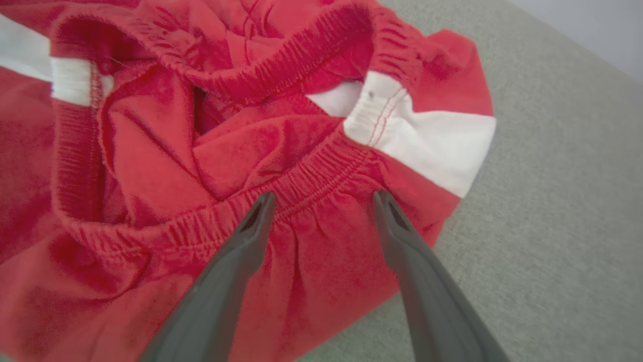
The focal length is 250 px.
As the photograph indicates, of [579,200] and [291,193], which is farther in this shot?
[579,200]

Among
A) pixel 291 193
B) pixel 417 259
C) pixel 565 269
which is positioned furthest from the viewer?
pixel 565 269

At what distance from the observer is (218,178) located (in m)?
0.115

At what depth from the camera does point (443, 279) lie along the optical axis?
0.067 metres

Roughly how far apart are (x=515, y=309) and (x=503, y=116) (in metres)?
0.129

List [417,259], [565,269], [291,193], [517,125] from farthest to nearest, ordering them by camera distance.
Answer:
1. [517,125]
2. [565,269]
3. [291,193]
4. [417,259]

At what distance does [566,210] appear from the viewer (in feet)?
0.492

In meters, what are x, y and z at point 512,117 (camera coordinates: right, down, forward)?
(0.140, -0.053, 0.172)

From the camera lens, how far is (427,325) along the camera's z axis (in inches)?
2.42

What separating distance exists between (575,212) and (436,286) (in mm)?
159

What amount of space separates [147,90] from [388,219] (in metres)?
0.140

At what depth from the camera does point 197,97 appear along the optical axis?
0.440 feet

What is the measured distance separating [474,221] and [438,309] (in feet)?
0.322

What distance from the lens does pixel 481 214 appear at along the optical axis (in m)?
0.141

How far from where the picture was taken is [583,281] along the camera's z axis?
5.30 inches

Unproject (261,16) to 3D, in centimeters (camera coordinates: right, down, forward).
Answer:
(-3.5, -10.4, 14.3)

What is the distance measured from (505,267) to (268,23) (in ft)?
0.642

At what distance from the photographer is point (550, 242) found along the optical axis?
0.140 metres

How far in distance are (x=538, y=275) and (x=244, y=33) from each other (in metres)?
0.221

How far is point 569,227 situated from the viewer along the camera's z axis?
0.479 feet

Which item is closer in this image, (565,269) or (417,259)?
(417,259)

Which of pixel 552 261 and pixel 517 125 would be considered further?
pixel 517 125

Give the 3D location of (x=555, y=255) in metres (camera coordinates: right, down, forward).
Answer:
(0.140, 0.039, 0.138)
